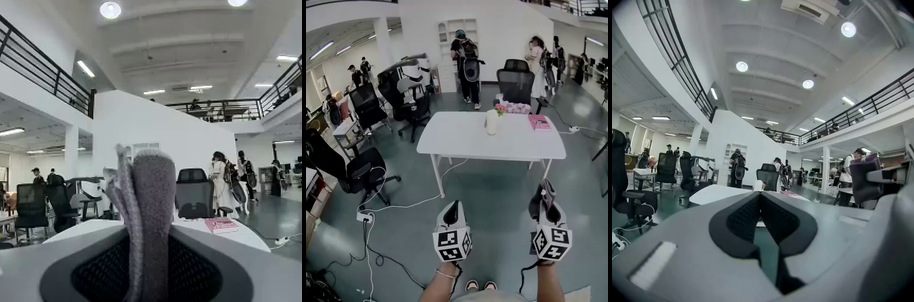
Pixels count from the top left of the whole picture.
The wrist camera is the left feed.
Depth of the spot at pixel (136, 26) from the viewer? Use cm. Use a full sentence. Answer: The distance between the lens and the spot at pixel (136, 26) is 512 centimeters.
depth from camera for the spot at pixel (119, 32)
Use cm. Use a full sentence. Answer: From where the picture was taken, the spot at pixel (119, 32) is about 531 centimeters away.
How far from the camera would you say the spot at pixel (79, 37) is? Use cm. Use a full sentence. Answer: The spot at pixel (79, 37) lies at roughly 413 centimeters from the camera.
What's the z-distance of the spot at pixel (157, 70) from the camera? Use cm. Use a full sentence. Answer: The depth of the spot at pixel (157, 70) is 746 centimeters.
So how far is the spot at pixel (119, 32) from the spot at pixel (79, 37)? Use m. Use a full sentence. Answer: The distance from the spot at pixel (119, 32) to the spot at pixel (79, 37) is 1.88 meters.
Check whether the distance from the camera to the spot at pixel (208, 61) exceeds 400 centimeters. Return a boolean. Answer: True
